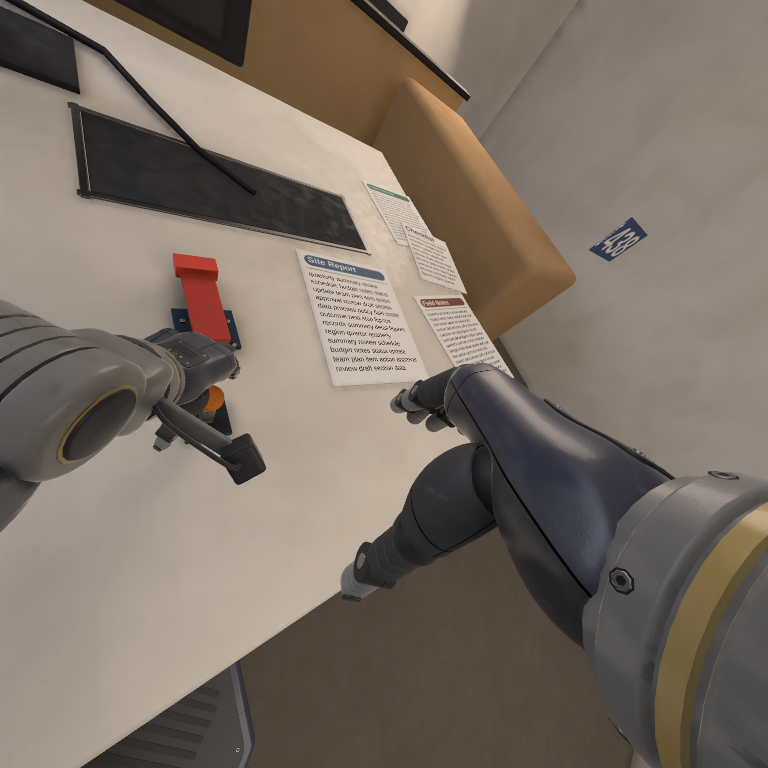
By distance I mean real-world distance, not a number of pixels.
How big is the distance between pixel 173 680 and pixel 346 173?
129.8cm

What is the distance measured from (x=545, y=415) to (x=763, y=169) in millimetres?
2733

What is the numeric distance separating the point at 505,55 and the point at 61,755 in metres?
3.553

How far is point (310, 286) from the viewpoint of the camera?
2.172 ft

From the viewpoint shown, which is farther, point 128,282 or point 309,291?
point 309,291

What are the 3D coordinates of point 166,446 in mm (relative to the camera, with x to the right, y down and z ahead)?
(-245, 71, 320)

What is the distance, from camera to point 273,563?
0.388 metres

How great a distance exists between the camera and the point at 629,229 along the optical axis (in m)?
1.021

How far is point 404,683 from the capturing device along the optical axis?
1052 mm

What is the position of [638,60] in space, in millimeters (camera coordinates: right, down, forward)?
(1650, -2097, 1838)

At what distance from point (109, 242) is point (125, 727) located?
0.629 meters

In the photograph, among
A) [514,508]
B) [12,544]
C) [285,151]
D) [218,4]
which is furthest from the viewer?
[285,151]

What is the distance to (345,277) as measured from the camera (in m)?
0.745

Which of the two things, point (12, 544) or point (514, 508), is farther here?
point (12, 544)

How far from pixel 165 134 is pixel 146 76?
0.217 metres

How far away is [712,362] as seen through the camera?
175.9cm

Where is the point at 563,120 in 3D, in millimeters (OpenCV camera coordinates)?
(1380, -2025, 2180)

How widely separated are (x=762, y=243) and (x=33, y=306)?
9.512ft

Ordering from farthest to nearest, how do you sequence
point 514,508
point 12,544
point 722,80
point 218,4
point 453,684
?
1. point 722,80
2. point 453,684
3. point 218,4
4. point 12,544
5. point 514,508

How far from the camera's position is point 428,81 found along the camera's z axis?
63.96 inches

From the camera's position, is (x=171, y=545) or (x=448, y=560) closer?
(x=171, y=545)

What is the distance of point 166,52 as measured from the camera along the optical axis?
784 mm

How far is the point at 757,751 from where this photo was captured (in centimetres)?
3.3
